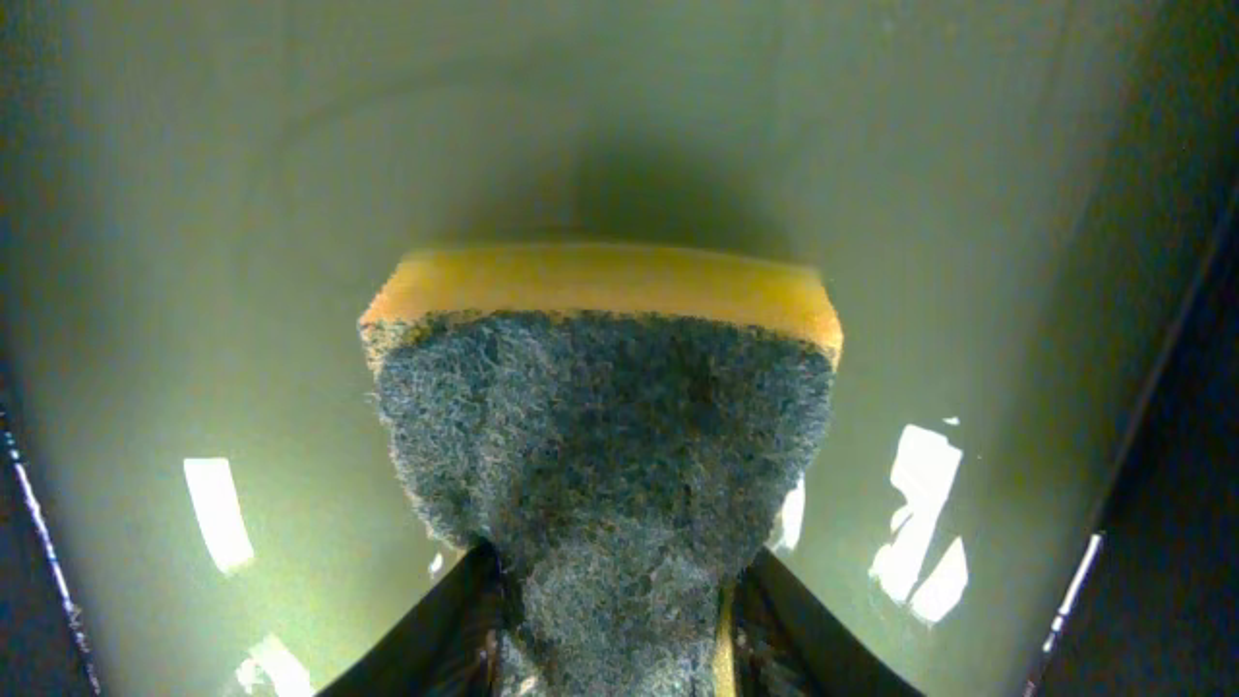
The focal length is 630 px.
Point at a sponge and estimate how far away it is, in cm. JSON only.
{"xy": [604, 374], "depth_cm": 7.0}
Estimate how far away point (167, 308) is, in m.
0.10
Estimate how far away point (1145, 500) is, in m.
0.09
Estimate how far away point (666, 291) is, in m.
0.07
